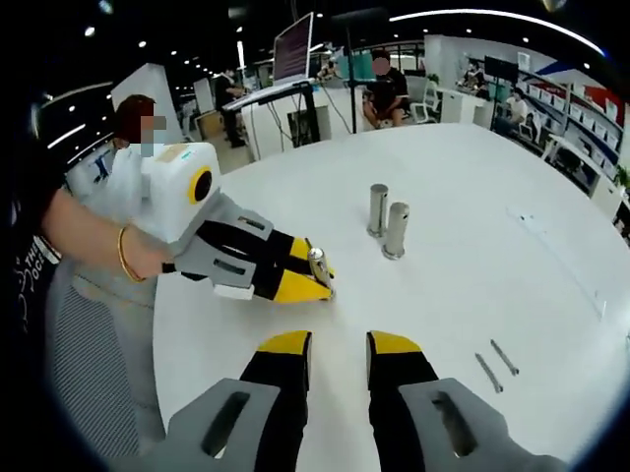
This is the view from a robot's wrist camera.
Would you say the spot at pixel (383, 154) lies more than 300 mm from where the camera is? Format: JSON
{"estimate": true}

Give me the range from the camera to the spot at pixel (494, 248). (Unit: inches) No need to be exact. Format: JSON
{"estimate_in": 8}

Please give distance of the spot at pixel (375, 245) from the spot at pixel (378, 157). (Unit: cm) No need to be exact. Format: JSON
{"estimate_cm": 26}

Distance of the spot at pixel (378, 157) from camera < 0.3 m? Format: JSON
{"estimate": false}

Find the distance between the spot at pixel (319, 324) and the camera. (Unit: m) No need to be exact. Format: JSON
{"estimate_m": 0.18}

